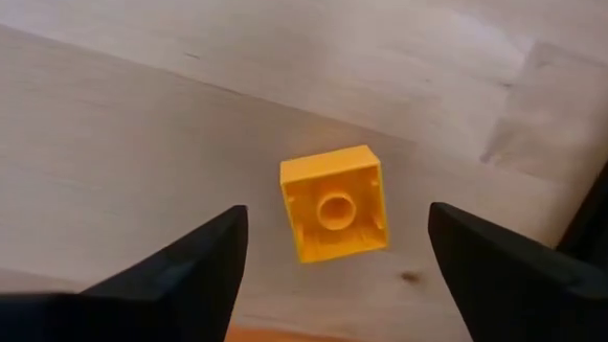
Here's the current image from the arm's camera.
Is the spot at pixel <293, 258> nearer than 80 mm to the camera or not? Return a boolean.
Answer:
False
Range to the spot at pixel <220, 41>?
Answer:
~11.5 cm.
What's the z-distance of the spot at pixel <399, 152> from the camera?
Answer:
~13.3 cm.
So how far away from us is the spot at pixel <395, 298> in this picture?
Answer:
~15.8 cm.
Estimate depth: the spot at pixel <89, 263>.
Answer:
~14.3 cm.
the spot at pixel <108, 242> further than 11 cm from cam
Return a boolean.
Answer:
True
